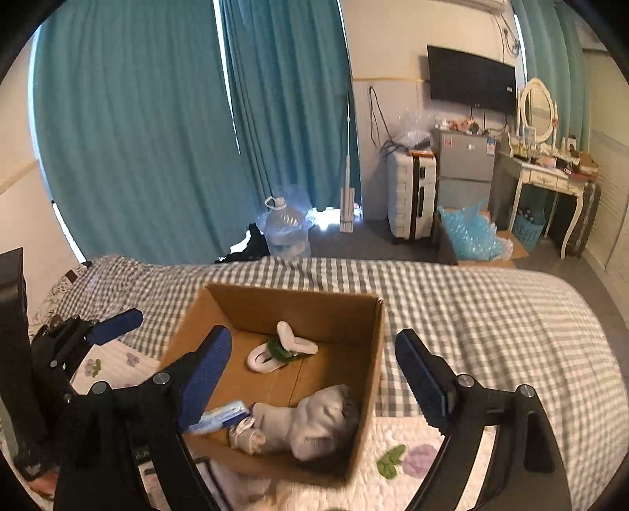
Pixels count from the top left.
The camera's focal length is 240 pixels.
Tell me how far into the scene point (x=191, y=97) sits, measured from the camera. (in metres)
Somewhere near 1.07 m.
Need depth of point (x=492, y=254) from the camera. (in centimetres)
Approximately 98 cm.
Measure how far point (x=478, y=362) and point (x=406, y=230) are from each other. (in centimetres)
Estimated: 136 cm.
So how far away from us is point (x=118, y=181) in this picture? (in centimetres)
Roughly 76 cm.
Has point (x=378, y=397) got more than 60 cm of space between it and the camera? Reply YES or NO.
NO
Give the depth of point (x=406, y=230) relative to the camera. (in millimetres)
It's 1508 mm away.
